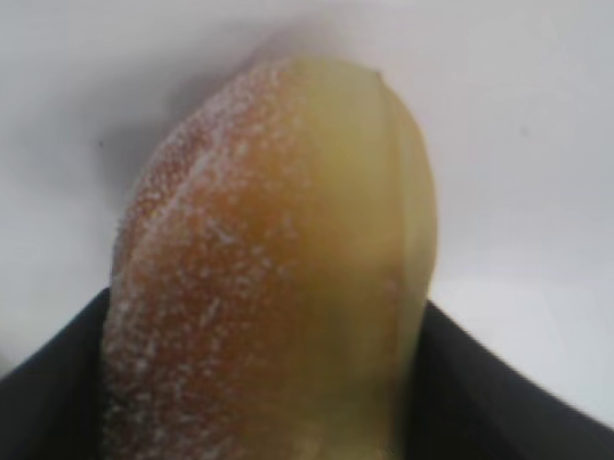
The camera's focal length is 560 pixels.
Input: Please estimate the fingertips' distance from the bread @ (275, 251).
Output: Looks like 0.043 metres.
